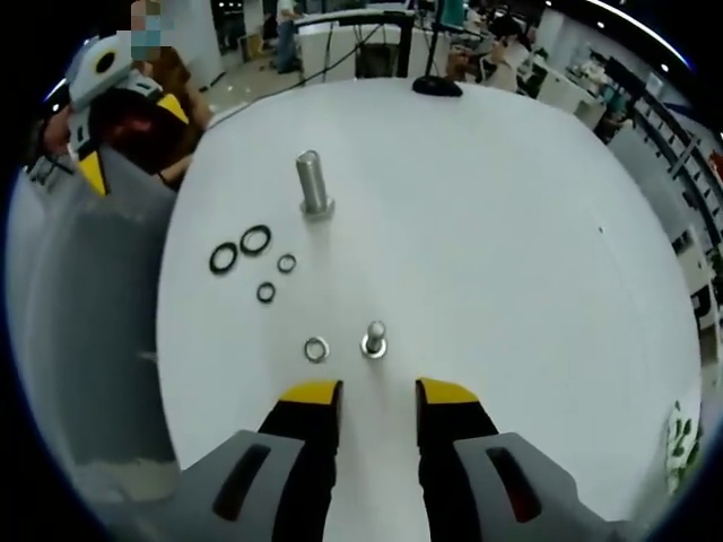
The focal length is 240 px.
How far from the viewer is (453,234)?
8.54 inches

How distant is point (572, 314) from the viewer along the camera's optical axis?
0.18 m

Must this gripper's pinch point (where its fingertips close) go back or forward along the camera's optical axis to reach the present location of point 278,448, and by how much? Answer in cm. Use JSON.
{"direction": "back", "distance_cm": 7.2}

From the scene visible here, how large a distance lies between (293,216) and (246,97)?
321.1 centimetres

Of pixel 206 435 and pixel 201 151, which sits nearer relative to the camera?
pixel 206 435

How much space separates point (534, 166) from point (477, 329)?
0.30 m

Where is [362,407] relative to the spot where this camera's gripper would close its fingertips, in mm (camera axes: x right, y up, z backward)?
(-10, -31, -27)

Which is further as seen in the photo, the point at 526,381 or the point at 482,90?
the point at 482,90

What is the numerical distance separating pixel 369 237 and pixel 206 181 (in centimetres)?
24.6

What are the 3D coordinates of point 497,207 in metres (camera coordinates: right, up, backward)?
(0.144, 0.078, -0.236)

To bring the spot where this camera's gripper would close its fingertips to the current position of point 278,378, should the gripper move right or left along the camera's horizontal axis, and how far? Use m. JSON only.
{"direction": "left", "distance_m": 0.073}

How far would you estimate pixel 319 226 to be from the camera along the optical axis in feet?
0.71

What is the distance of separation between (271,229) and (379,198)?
0.364 feet

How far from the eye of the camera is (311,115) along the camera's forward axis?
314 mm

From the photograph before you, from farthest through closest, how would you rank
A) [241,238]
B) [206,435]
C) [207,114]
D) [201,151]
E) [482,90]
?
[207,114] → [482,90] → [201,151] → [241,238] → [206,435]

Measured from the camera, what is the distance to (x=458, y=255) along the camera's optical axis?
20.7 centimetres

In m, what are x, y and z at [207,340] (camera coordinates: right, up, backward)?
(-0.141, -0.056, -0.167)

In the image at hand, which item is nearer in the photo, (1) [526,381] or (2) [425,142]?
(1) [526,381]

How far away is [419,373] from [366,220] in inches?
5.57

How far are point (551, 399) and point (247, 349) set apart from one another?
267 millimetres

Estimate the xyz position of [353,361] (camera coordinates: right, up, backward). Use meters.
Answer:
(-0.013, -0.062, -0.167)

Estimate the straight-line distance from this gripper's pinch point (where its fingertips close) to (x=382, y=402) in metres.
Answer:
0.04

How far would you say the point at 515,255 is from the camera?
0.21 meters

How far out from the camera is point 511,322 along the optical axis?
180 millimetres

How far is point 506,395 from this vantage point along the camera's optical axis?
0.504 ft

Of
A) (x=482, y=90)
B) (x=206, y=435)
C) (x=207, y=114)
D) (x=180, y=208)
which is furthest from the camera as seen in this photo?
(x=207, y=114)

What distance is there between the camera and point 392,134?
0.29m
